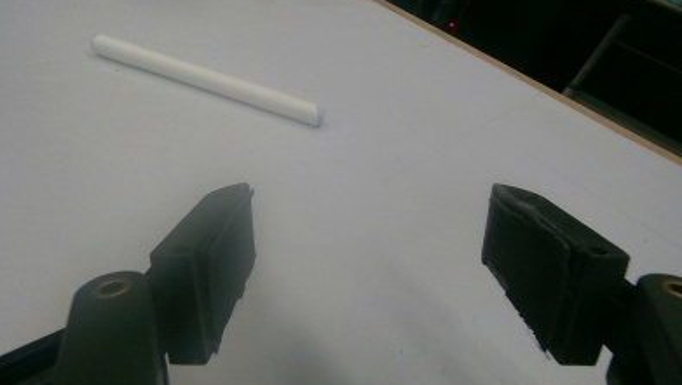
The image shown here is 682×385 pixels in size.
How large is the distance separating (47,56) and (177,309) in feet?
0.75

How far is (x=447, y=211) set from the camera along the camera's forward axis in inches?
8.13

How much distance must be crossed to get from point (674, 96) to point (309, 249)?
1648 mm

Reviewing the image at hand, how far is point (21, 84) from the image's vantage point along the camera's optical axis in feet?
0.63

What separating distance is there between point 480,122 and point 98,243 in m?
0.27

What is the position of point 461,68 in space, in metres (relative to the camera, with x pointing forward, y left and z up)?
(0.387, -0.122, 0.126)

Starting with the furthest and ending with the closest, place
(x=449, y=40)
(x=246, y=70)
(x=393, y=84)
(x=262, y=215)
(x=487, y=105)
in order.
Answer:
(x=449, y=40), (x=487, y=105), (x=393, y=84), (x=246, y=70), (x=262, y=215)

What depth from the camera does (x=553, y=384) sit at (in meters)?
0.14

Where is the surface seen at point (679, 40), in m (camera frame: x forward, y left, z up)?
(1.230, -1.093, 0.490)

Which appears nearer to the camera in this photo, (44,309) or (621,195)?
(44,309)

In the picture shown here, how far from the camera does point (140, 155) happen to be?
17.8 centimetres

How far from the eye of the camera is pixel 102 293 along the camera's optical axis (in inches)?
2.43

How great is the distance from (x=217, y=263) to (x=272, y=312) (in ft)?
0.23

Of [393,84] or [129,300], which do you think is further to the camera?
[393,84]

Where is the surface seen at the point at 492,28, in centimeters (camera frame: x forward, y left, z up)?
(173.3, -69.2, 74.8)

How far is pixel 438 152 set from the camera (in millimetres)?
251

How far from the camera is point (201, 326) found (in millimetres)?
69

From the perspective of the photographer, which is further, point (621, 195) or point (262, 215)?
point (621, 195)

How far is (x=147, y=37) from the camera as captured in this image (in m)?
0.27

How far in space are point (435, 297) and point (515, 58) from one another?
1.74 meters

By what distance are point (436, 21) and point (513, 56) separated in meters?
0.44

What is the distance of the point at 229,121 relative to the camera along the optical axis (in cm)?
21.6

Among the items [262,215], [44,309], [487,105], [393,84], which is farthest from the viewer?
[487,105]
